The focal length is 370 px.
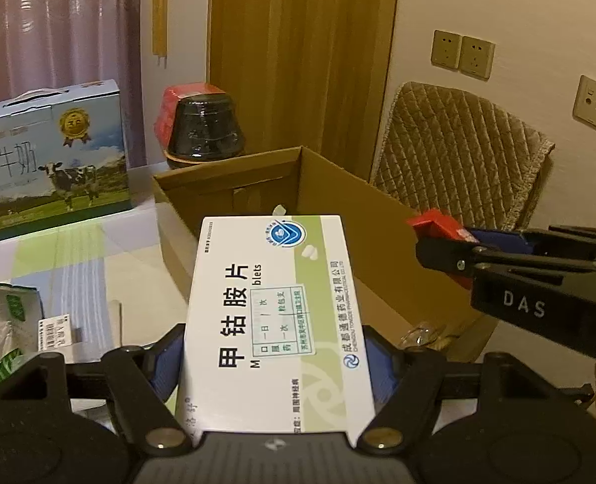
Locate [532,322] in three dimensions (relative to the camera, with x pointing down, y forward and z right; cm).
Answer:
(3.1, 12.0, 9.1)

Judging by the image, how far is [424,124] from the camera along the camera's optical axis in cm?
81.1

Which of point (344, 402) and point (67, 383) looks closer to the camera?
point (67, 383)

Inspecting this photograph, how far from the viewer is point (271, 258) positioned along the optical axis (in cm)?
16.4

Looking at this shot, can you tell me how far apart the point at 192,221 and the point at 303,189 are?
16.5cm

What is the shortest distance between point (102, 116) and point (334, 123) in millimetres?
612

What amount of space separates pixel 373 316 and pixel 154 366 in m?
0.359

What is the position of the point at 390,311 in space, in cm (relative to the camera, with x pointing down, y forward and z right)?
(8.5, 43.7, 11.3)

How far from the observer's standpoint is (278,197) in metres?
0.521

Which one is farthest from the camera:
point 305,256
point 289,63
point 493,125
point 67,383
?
point 289,63

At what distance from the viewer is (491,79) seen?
0.681m

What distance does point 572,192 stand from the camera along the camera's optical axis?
23.30 inches

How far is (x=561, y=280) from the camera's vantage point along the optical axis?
0.386 ft

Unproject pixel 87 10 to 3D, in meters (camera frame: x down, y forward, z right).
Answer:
(-0.863, 1.014, -0.765)

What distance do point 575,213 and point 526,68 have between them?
0.309 m

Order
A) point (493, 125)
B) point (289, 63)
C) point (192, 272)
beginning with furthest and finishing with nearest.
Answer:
point (289, 63)
point (493, 125)
point (192, 272)

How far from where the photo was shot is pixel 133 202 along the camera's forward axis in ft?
1.929

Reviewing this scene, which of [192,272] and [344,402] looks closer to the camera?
[344,402]

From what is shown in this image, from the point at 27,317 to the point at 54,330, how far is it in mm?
41

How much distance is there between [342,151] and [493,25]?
529 mm

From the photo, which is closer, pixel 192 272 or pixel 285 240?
pixel 285 240

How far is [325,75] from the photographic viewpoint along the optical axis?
82.9cm

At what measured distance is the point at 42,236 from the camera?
48.1cm
